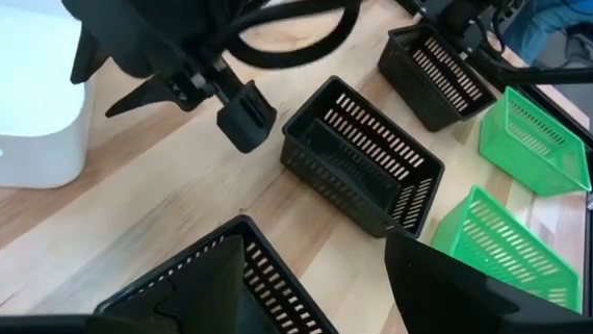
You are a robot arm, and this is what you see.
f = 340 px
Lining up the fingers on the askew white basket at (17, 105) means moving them 22.6 centimeters left and 2.8 centimeters up.
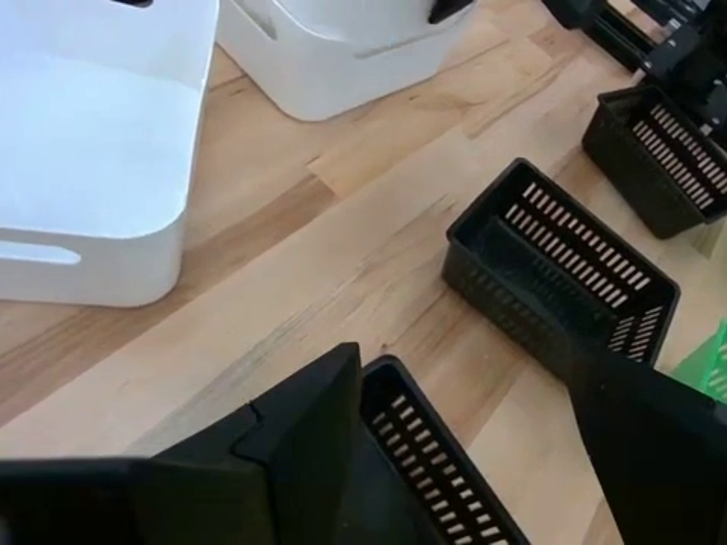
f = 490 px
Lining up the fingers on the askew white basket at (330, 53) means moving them 6.9 centimeters left and 8.5 centimeters up.
